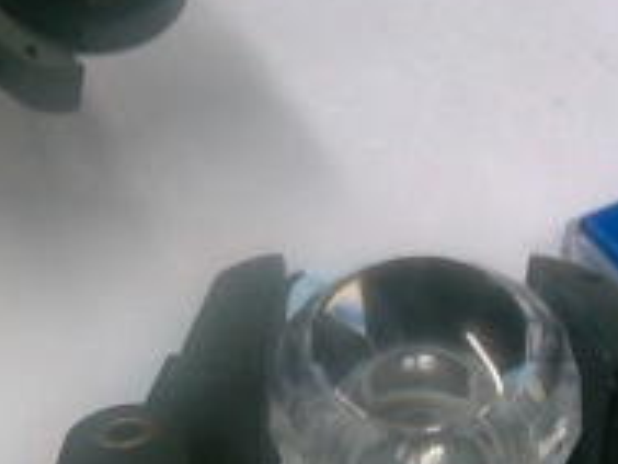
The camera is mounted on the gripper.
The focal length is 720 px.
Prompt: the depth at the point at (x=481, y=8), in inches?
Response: That's 11.8 inches.

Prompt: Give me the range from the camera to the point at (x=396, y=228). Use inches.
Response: Depth: 8.6 inches.

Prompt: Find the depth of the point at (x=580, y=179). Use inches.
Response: It's roughly 8.9 inches from the lens.

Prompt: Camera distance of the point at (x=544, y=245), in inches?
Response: Estimated at 8.2 inches.

